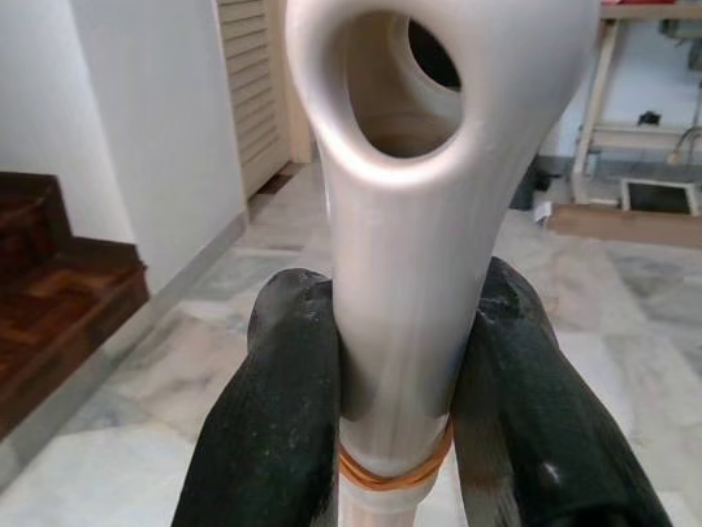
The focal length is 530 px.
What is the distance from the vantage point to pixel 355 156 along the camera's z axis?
0.207ft

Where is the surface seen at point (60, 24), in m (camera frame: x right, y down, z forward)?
(-0.552, -0.455, 1.010)

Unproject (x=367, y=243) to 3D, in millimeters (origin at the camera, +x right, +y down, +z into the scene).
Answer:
(2, -2, 67)

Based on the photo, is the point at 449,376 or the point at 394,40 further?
the point at 449,376

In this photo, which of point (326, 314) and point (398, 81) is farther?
point (326, 314)

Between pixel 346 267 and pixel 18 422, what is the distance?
3.698 feet

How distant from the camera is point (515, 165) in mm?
59

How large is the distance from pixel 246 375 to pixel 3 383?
1.082 metres

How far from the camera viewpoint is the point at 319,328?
0.254 ft

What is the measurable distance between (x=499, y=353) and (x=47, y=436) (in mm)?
1191

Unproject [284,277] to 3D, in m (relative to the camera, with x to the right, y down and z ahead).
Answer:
(-0.013, 0.003, 0.104)

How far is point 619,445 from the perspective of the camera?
0.202ft

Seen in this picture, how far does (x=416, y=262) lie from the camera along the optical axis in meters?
0.064

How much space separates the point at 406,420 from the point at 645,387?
1234 mm

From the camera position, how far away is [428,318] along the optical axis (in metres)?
0.070

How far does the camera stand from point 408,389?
81mm

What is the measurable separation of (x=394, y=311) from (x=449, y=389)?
0.024 m

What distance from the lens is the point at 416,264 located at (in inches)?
2.54

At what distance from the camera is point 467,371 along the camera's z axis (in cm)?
8.3

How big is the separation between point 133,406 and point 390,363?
1.180 metres
